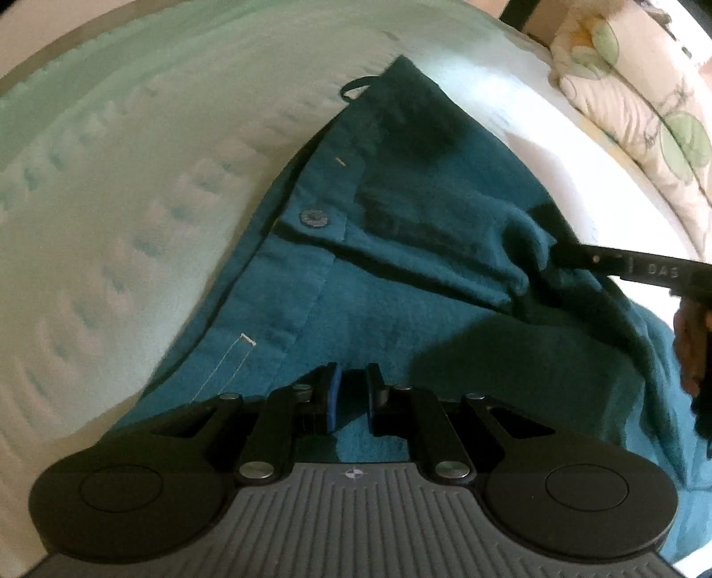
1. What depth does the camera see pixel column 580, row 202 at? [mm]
295
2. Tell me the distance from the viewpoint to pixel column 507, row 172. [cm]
20.6
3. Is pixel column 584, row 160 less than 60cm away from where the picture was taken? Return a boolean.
true
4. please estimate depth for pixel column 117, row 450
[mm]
55
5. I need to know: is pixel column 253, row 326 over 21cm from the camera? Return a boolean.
false
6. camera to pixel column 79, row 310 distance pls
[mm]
133
